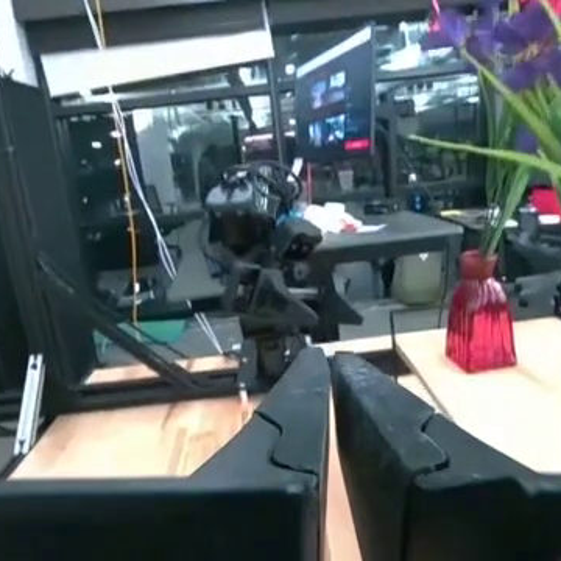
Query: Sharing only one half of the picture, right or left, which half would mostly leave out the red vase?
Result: left
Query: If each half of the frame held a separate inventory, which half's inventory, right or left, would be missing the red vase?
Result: left
